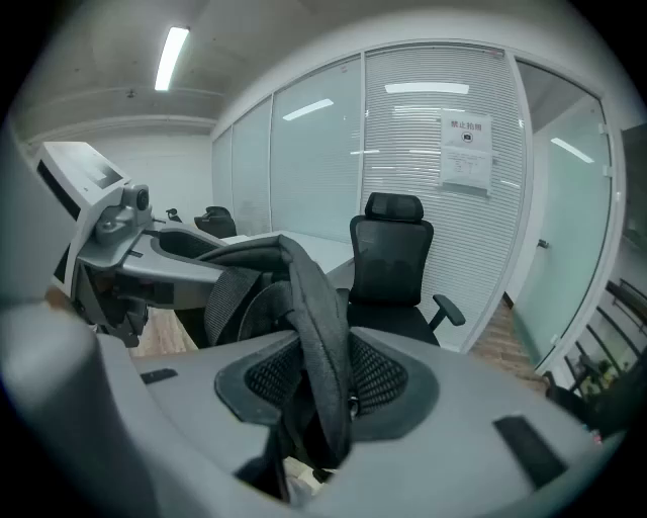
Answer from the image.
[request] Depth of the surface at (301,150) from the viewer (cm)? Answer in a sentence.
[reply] In camera coordinates, the surface at (301,150) has a depth of 121.0 cm.
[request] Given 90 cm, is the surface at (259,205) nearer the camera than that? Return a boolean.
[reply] false
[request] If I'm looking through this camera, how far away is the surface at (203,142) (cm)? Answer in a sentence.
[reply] From where the picture was taken, the surface at (203,142) is about 222.9 cm away.
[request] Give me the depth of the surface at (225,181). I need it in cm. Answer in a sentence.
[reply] From the lens, the surface at (225,181) is about 223.9 cm away.
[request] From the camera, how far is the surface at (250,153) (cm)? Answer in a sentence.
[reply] From where the picture was taken, the surface at (250,153) is about 164.9 cm away.
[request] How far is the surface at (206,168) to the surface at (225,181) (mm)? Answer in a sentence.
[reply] The real-world distance between the surface at (206,168) and the surface at (225,181) is approximately 1024 mm.
